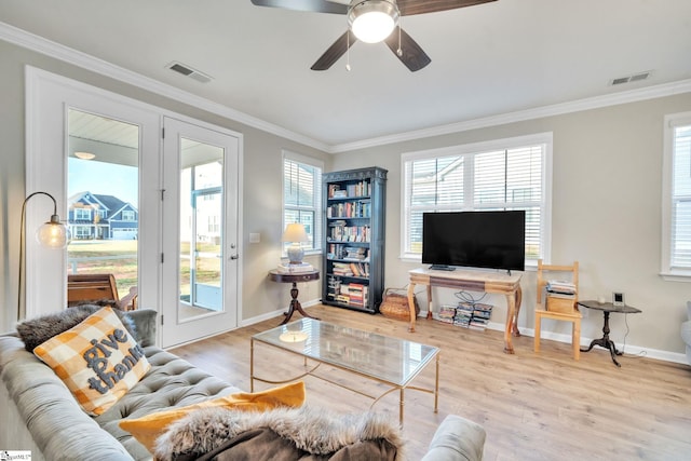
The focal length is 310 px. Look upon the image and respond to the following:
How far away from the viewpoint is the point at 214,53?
243cm

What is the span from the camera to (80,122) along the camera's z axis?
250 cm

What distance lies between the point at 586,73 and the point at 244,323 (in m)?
4.30

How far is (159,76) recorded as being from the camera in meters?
2.78

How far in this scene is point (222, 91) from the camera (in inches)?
122

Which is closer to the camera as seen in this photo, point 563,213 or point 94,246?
point 94,246

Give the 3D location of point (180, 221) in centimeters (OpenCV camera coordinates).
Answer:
(-167, -9, 314)

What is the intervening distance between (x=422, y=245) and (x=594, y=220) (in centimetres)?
178

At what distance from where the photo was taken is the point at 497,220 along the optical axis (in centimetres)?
349

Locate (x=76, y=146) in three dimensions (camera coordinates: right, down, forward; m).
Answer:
(-2.16, -0.67, 2.48)

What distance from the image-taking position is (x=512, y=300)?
3047mm

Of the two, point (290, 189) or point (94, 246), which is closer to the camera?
point (94, 246)

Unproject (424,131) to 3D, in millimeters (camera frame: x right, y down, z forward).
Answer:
(1077, -1348, 4211)

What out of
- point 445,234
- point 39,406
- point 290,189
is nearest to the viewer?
point 39,406

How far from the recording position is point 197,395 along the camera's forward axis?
136 centimetres

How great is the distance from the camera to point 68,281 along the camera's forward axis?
246 centimetres

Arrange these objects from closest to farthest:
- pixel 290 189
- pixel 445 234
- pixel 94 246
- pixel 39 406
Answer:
pixel 39 406
pixel 94 246
pixel 445 234
pixel 290 189

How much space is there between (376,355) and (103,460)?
1.58 m

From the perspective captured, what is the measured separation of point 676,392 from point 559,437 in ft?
4.30

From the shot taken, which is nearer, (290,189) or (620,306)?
(620,306)

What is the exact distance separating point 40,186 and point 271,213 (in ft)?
7.40

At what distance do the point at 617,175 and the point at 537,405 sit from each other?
8.02 feet

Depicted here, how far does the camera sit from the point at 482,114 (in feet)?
12.0
